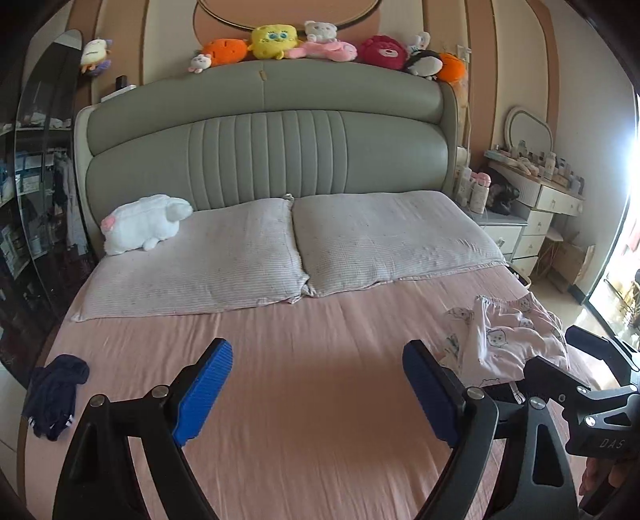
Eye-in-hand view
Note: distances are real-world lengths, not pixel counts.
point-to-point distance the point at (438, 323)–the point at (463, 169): 83.8 centimeters
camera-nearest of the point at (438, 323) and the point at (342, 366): the point at (342, 366)
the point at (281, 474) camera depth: 26.3 centimeters
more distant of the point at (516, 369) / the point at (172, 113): the point at (172, 113)
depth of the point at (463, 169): 92.9 centimeters
